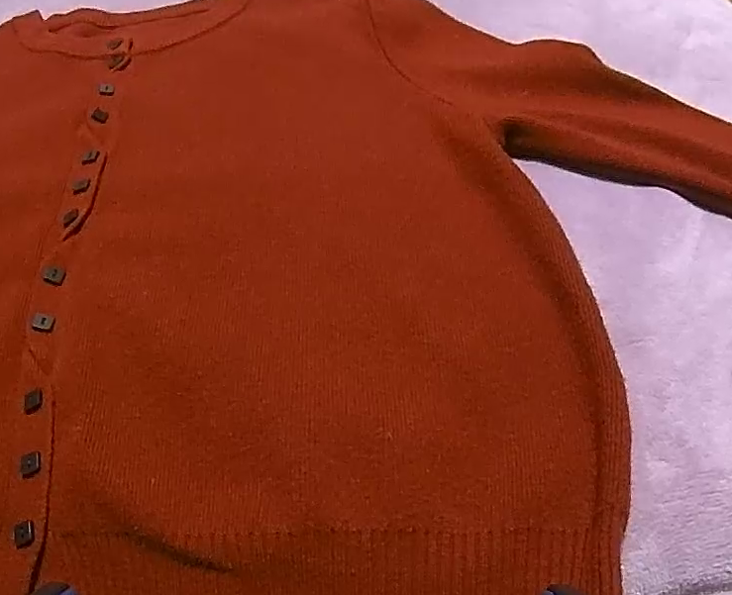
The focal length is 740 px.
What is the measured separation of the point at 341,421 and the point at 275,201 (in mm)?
138

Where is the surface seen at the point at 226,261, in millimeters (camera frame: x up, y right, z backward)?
(17, -64, -340)

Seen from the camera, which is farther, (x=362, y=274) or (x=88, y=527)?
(x=362, y=274)

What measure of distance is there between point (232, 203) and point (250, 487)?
16.3 cm

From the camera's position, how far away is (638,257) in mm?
352

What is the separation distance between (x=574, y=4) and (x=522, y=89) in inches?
6.89

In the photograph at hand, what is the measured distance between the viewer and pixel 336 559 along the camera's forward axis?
245 mm

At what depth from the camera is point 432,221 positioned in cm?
36.1

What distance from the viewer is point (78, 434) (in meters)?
0.27

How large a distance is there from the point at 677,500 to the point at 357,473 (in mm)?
126

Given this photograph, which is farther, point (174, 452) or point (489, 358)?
point (489, 358)

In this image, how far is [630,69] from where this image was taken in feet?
1.63

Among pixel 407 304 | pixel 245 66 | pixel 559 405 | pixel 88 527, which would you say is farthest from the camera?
pixel 245 66

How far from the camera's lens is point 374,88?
1.463 feet

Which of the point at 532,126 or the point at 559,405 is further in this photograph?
the point at 532,126

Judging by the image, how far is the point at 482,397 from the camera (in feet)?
0.95

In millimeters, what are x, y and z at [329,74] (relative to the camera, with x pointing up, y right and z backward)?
(143, -21, -457)

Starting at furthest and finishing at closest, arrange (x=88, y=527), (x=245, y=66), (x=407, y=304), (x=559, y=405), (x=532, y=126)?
(x=245, y=66) > (x=532, y=126) > (x=407, y=304) > (x=559, y=405) > (x=88, y=527)

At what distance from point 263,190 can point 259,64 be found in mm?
135

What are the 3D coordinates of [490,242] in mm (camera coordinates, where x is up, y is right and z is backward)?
(27, 60, -351)

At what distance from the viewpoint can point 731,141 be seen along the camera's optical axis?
41.6cm

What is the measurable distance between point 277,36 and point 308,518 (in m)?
0.36

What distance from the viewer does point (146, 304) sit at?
31.9 cm
